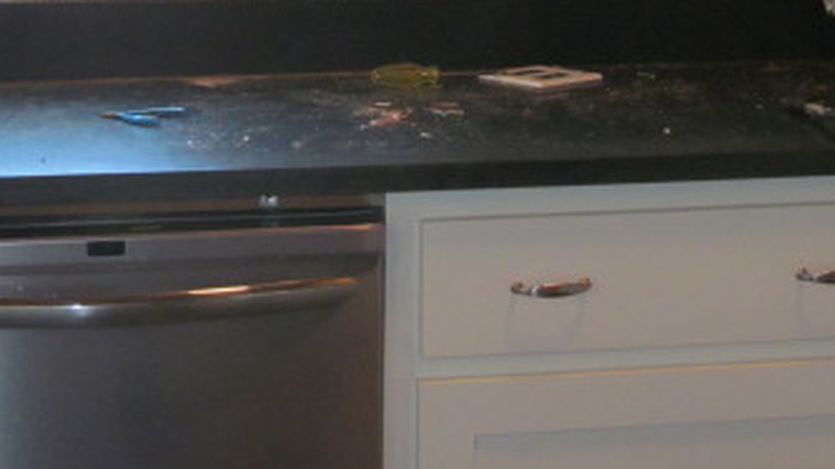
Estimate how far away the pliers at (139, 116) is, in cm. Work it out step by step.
Edge pixels: (101, 117), (188, 112)
Physical size across the view ≈ 11.8 cm
Size in the image = √((188 - 101)² + (117 - 112)²) = 87 px
Focal length ≈ 2020 px
Depth = focal length · physical size / size in the image = 2020 · 11.8 / 87 = 274.0 cm
